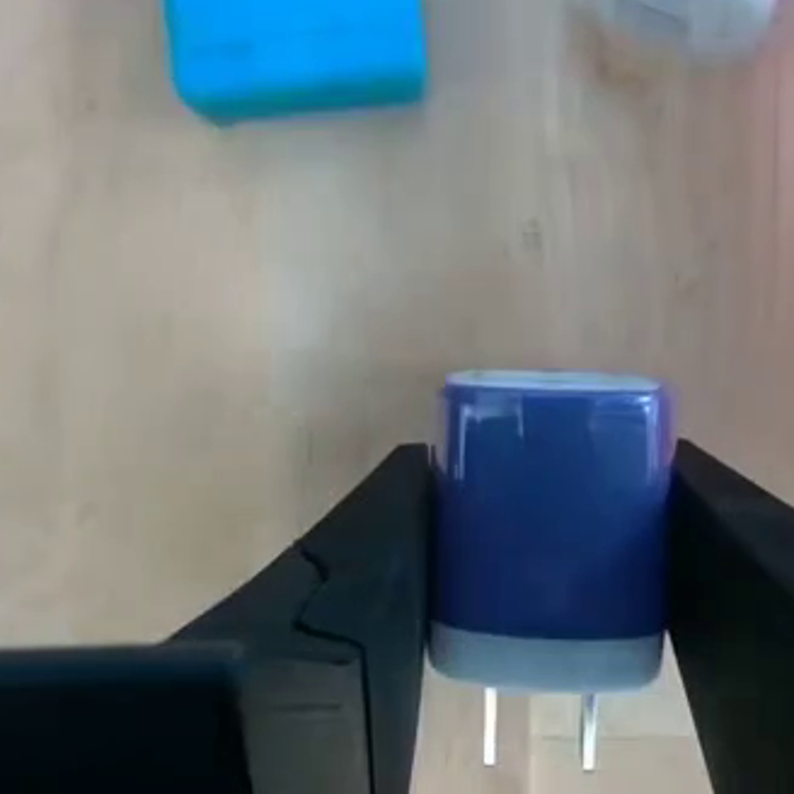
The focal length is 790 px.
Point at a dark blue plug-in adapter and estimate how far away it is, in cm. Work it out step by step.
Position in the image: (553, 524)
Edges: (544, 691), (558, 374)
Size in the image = √((558 − 544)² + (691 − 374)²) = 317 px
Physical size ≈ 3.8 cm
Distance from the camera = focal length × physical size / size in the image = 790 × 3.8 / 317 = 9.5 cm
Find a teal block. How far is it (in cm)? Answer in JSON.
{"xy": [291, 13], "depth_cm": 11.1}
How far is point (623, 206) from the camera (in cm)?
12.8
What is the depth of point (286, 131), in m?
0.126
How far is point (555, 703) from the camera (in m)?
0.129
